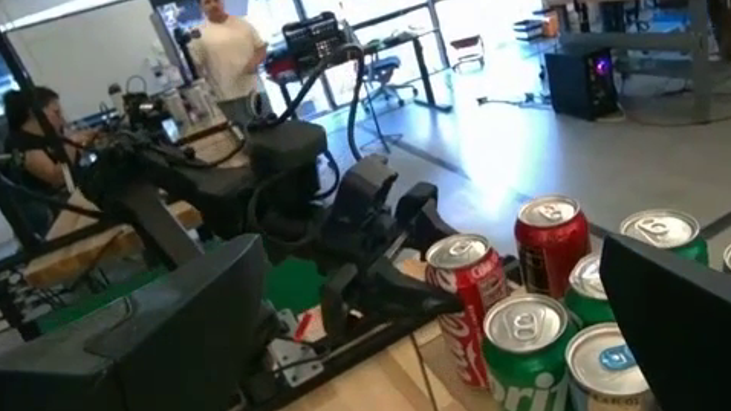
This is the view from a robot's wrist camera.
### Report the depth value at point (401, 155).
4.20 m

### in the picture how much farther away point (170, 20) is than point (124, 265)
2.85 m

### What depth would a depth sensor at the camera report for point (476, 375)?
0.42 m

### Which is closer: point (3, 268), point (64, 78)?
Point (3, 268)

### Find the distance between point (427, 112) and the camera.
4.97 m

